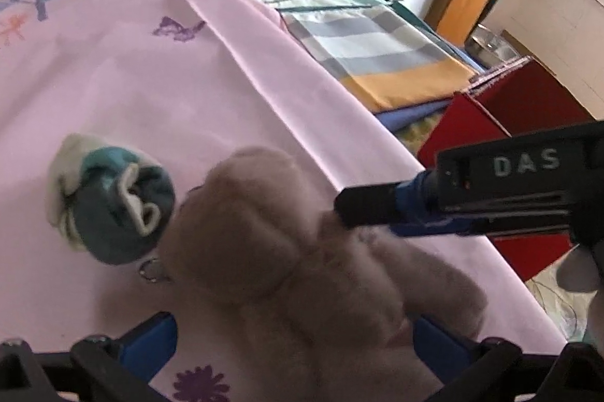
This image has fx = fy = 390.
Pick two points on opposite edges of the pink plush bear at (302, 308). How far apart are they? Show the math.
True size ≈ 8.2 cm
Opposite edges: (257, 377), (356, 230)
Size in pixels = √((356 − 257)² + (377 − 230)²) = 177 px
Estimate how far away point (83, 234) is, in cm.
15.7
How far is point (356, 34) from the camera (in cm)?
54.4
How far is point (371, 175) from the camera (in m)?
0.253
